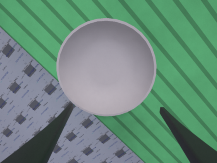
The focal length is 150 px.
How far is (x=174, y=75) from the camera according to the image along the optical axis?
9.30 inches

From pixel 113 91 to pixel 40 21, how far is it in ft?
0.510

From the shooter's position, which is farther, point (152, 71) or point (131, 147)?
point (131, 147)

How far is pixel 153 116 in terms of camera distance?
26.1 centimetres

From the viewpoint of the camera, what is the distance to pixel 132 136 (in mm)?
275

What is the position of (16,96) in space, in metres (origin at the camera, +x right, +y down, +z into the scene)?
(-0.762, 0.126, 1.183)

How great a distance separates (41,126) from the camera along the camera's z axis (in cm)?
126.3

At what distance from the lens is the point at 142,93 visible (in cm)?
21.6

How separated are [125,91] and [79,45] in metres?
0.101

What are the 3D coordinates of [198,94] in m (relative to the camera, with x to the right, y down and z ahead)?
(0.147, 0.021, 0.245)

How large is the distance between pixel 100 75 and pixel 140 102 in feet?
0.248

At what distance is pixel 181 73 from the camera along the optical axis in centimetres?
23.5

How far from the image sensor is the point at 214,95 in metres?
0.244

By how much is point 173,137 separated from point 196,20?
7.83 inches

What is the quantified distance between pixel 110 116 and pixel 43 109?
3.623 feet

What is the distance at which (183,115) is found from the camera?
0.844 ft

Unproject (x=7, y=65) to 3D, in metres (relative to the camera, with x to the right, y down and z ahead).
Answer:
(-0.774, -0.124, 1.102)

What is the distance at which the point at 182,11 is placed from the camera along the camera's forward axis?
208 millimetres

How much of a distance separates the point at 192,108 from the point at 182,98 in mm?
26
